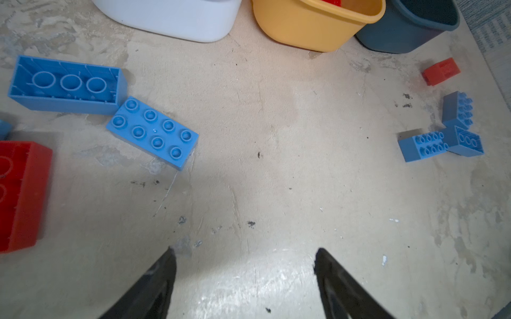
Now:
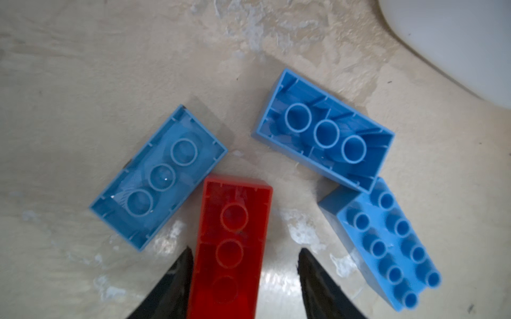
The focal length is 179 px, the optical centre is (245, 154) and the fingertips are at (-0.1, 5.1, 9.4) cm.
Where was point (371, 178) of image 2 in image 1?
[114, 95]
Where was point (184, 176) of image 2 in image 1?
out of view
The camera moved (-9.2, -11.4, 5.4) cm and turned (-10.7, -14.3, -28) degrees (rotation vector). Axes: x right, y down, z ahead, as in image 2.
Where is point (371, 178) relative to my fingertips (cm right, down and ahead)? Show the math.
Match in image 1: (114, 95)
Lens distortion: small
With the camera's turn undone = (114, 95) rotated by (10.7, 14.3, 28) degrees = (210, 20)
Parallax in x = 210 - 371 = -161 px
Pixels from centre = 210 - 245 = -35 px
Depth = (focal length * move right - pixels from centre * move ahead) / parallax = (179 * (-9.2) - (-35) * 5.4) / (-161) = (-1646.8 - (-189)) / (-161) = -1457.8 / (-161) = 9.1 cm
Right of the camera = (x - centre x) * depth / focal length = (371 - 245) * 9.1 / 179 = 6.4 cm
Down from the camera = (y - centre y) * depth / focal length = (178 - 154) * 9.1 / 179 = 1.2 cm
From the fingertips = (right, down, depth) - fingertips = (6.4, 1.2, 9.1) - (-0.1, 5.1, 9.4) = (6.5, -3.9, -0.3) cm
If I closed now, would that point be between the fingertips? no
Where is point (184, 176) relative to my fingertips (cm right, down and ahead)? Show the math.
Match in image 1: out of view, so can't triangulate
Depth by eye ~ 9.4 cm
Right of the camera = (x - centre x) * depth / focal length = (184 - 245) * 9.4 / 179 = -3.2 cm
Down from the camera = (y - centre y) * depth / focal length = (176 - 154) * 9.4 / 179 = 1.2 cm
From the fingertips = (right, down, depth) - fingertips = (-3.2, 1.2, 9.4) - (-0.1, 5.1, 9.4) = (-3.1, -3.9, 0.0) cm
If I closed now, would that point be between the fingertips? no
